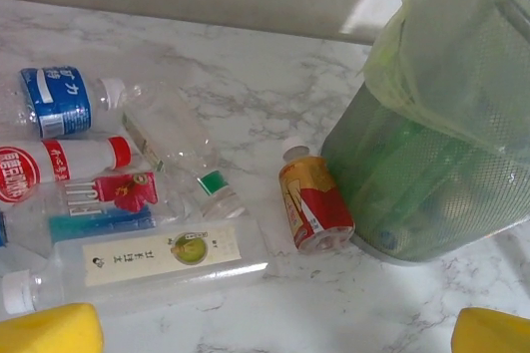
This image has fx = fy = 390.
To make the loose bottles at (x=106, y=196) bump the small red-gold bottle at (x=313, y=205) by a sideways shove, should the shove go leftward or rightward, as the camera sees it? rightward
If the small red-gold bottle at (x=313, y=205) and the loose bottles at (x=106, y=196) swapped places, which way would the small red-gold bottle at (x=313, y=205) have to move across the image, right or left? left
